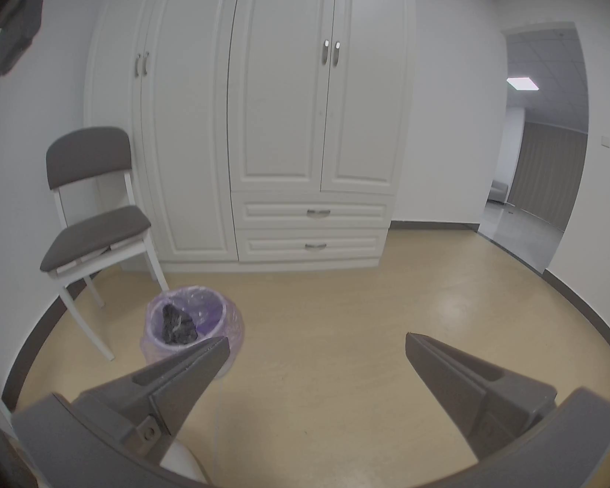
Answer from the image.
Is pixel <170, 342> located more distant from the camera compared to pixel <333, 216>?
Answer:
No.
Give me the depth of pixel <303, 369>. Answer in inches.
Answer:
About 22.5 in.
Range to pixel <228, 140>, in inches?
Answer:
About 27.3 in.
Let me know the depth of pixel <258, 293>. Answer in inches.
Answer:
About 35.0 in.
